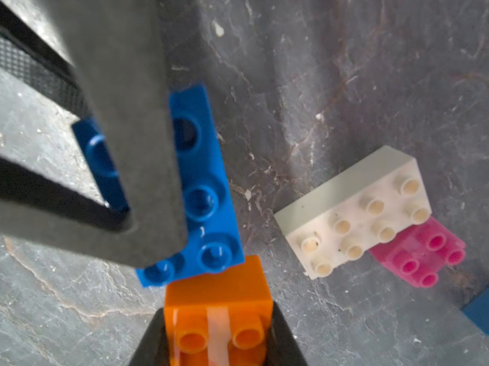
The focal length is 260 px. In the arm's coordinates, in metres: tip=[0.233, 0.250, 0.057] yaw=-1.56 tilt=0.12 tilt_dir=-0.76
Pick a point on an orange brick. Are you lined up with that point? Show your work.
Orange brick: pixel (219, 341)
Going straight down, the gripper lands at: (212, 328)
Offset right in the image ≈ 0.001 m
Offset up in the image ≈ 0.005 m (measured parallel to the ground, though from here the point appears below the landing spot)
Image right, in the arm's axes = (cos(yaw), sin(yaw)) = (cos(-1.56), sin(-1.56)) = (0.011, -1.000)
Image up, in the arm's axes = (-sin(yaw), cos(yaw)) = (1.000, 0.011)
Move = offset right · image right + offset up · image up = 0.001 · (0.011, -1.000) + 0.005 · (1.000, 0.011) = (0.005, -0.001) m
Target = tip + move = (0.233, 0.250) + (0.005, -0.001) = (0.238, 0.249) m
Distance to move = √(0.005² + (-0.001)²) = 0.005 m
Lined up (within 0.02 m)? 0.005 < 0.02, so yes
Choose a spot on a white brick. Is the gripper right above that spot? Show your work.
White brick: pixel (358, 207)
Going straight down, the gripper lands at: (212, 328)
Offset right in the image ≈ 0.069 m
Offset up in the image ≈ 0.029 m
Image right, in the arm's axes = (cos(yaw), sin(yaw)) = (cos(-1.56), sin(-1.56)) = (0.011, -1.000)
Image up, in the arm's axes = (-sin(yaw), cos(yaw)) = (1.000, 0.011)
Move = offset right · image right + offset up · image up = 0.069 · (0.011, -1.000) + 0.029 · (1.000, 0.011) = (0.030, -0.069) m
Target = tip + move = (0.233, 0.250) + (0.030, -0.069) = (0.263, 0.181) m
Distance to move = √(0.030² + (-0.069)²) = 0.075 m
Lined up (within 0.02 m)? 0.075 ≥ 0.02, so no
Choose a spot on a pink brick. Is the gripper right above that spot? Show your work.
Pink brick: pixel (420, 255)
Going straight down, the gripper lands at: (212, 328)
Offset right in the image ≈ 0.111 m
Offset up in the image ≈ 0.002 m
Image right, in the arm's axes = (cos(yaw), sin(yaw)) = (cos(-1.56), sin(-1.56)) = (0.011, -1.000)
Image up, in the arm's axes = (-sin(yaw), cos(yaw)) = (1.000, 0.011)
Move = offset right · image right + offset up · image up = 0.111 · (0.011, -1.000) + 0.002 · (1.000, 0.011) = (0.003, -0.111) m
Target = tip + move = (0.233, 0.250) + (0.003, -0.111) = (0.236, 0.139) m
Distance to move = √(0.003² + (-0.111)²) = 0.111 m
Lined up (within 0.02 m)? 0.111 ≥ 0.02, so no
